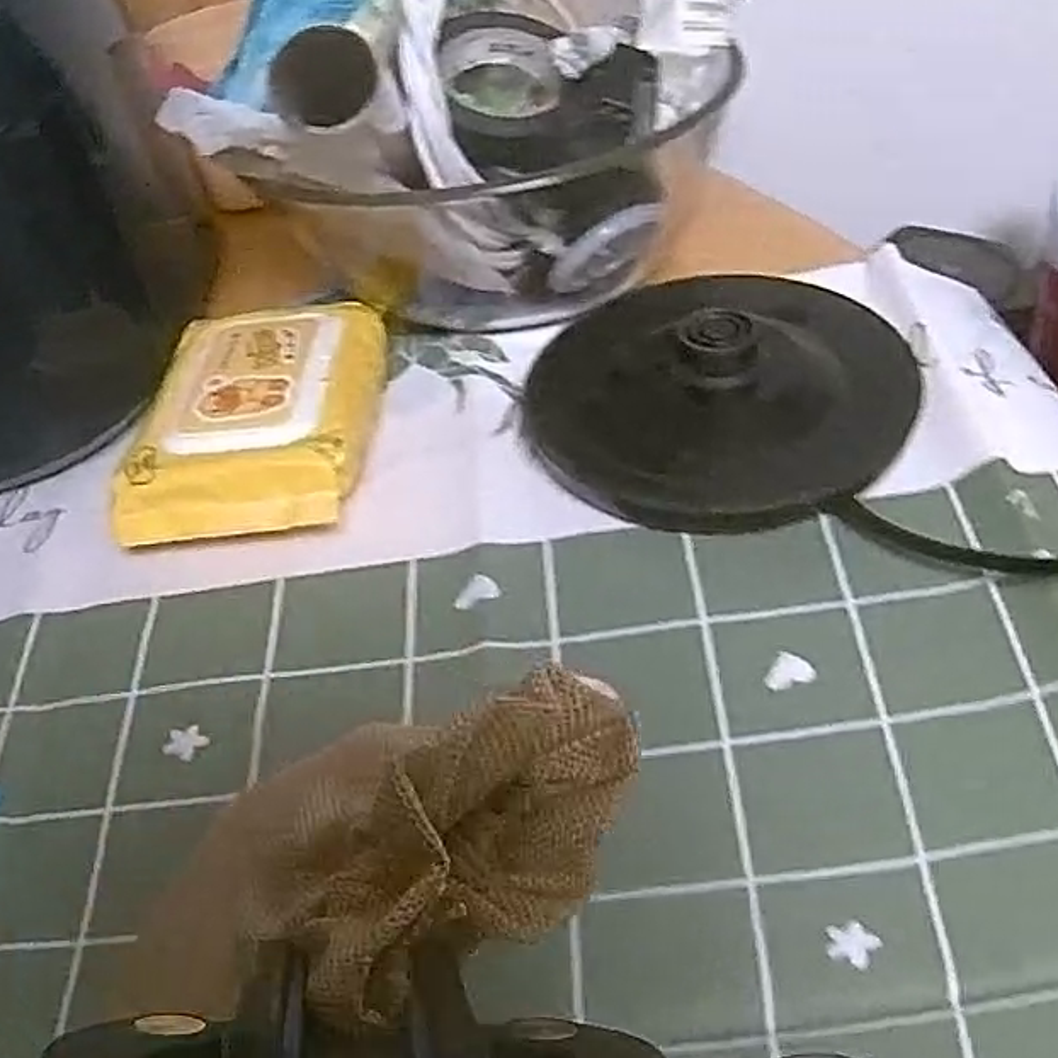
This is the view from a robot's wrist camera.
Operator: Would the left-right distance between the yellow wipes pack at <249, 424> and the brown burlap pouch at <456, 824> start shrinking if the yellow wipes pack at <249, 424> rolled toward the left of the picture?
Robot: No
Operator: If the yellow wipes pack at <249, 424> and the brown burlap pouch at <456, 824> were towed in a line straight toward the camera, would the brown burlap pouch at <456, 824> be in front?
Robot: Yes
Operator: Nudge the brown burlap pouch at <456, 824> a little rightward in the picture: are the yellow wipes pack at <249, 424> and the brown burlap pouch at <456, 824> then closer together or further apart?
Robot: Further apart
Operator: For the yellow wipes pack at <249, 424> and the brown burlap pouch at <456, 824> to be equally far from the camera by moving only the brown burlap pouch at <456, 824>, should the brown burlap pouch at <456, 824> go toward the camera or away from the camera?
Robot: Away from the camera
